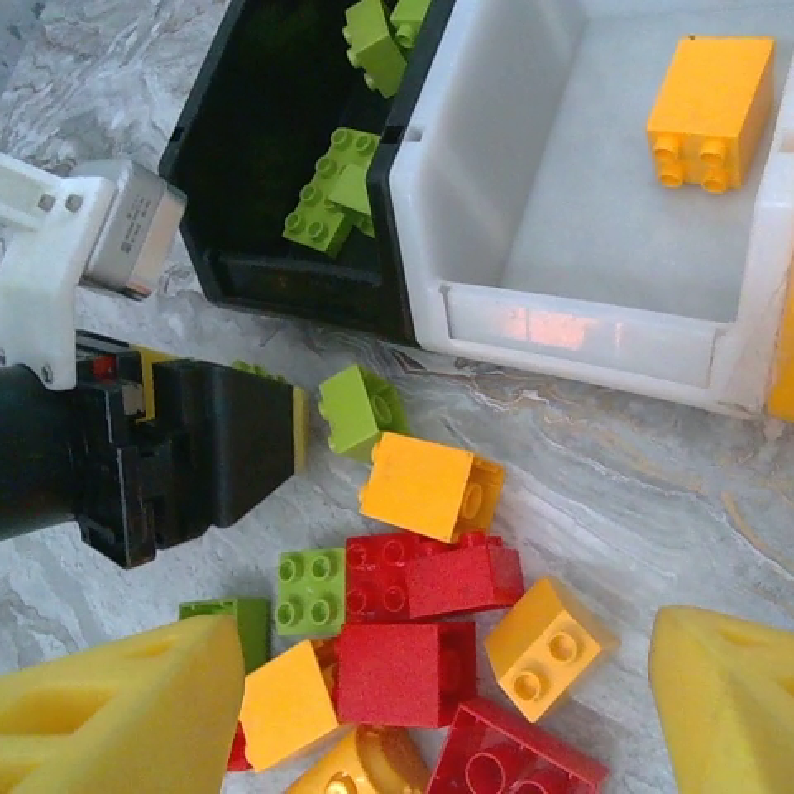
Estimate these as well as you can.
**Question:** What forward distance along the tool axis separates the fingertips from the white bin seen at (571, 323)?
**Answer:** 128 mm

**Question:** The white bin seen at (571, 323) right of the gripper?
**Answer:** yes

